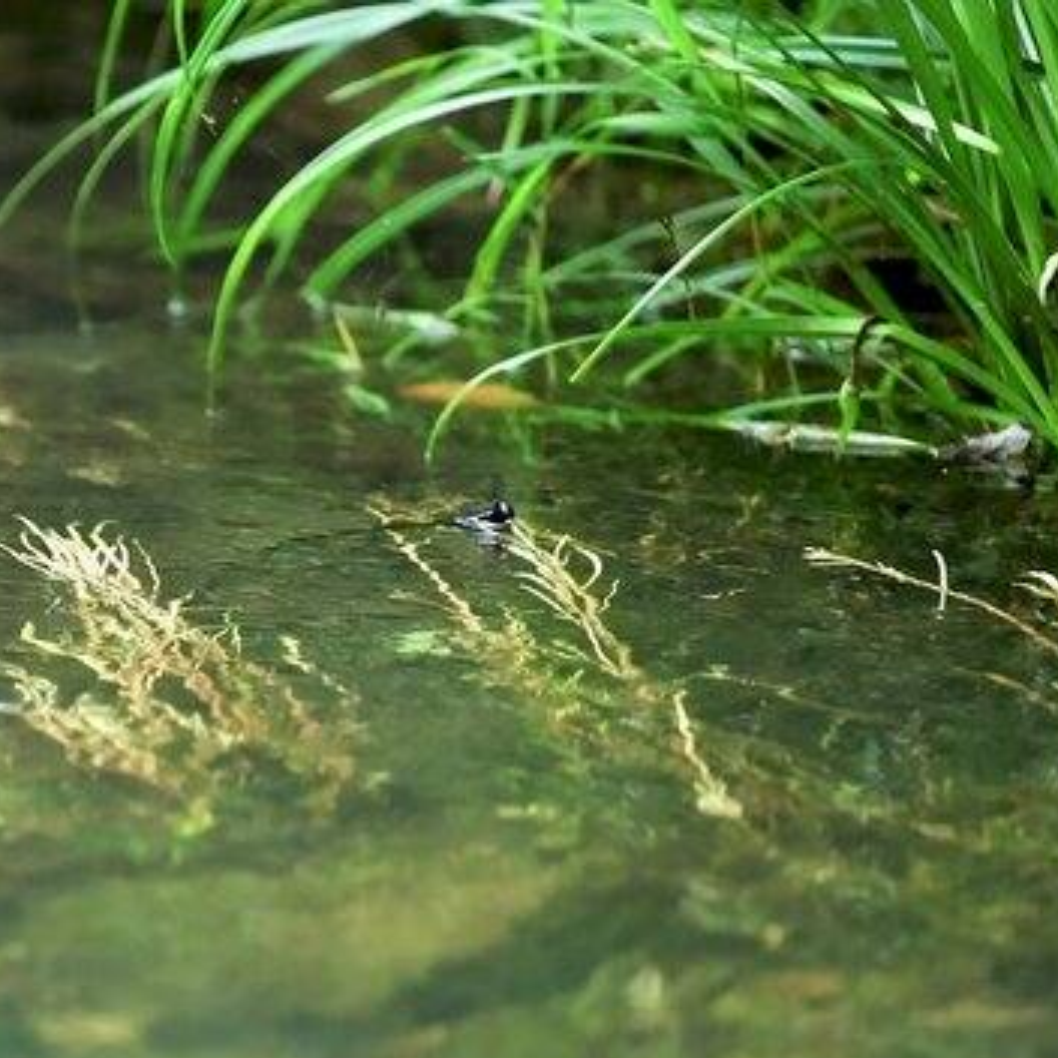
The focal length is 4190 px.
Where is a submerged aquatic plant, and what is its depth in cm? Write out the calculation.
Pixel: (563, 665)
Endpoints: (371, 506), (743, 816)
Size in the image = sqrt((743 - 371)^2 + (816 - 506)^2) = 484 px
Physical size: about 25.2 cm
Distance from the camera = focal length * physical size / size in the image = 4190 * 25.2 / 484 = 218.2 cm
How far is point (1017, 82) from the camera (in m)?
2.386
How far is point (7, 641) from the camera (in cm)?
222.9
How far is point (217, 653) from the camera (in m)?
2.212
